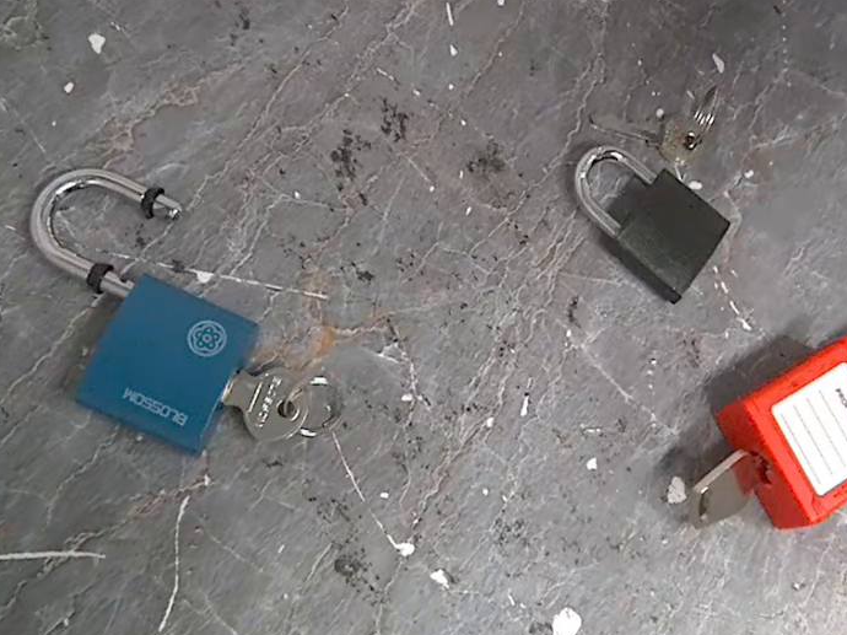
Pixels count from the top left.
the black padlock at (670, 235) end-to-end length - 0.05 m.
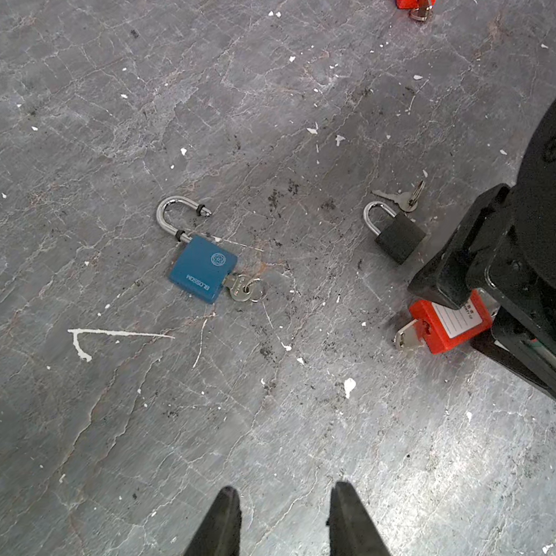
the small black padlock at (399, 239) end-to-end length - 0.05 m.
